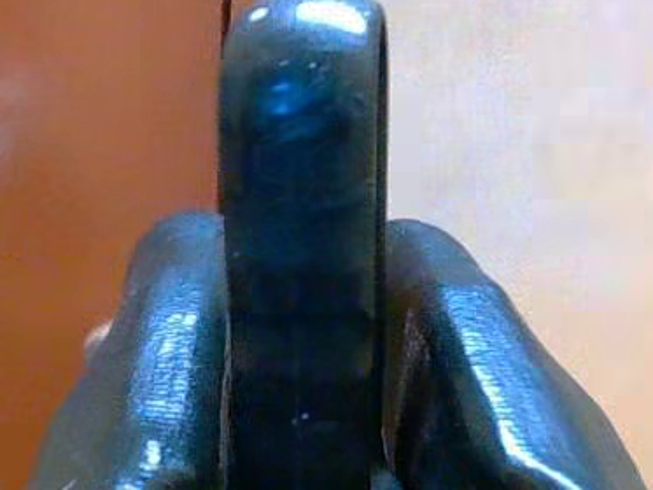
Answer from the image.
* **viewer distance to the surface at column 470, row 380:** 6.7 cm.
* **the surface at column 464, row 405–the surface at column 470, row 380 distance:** 0.2 cm.
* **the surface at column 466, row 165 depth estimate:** 46.7 cm.
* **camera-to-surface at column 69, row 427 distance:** 6.1 cm.
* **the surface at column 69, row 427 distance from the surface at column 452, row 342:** 3.7 cm.
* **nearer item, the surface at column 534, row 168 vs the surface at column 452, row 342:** The surface at column 452, row 342.
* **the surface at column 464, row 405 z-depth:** 6.6 cm.
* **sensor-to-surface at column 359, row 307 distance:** 7.2 cm.
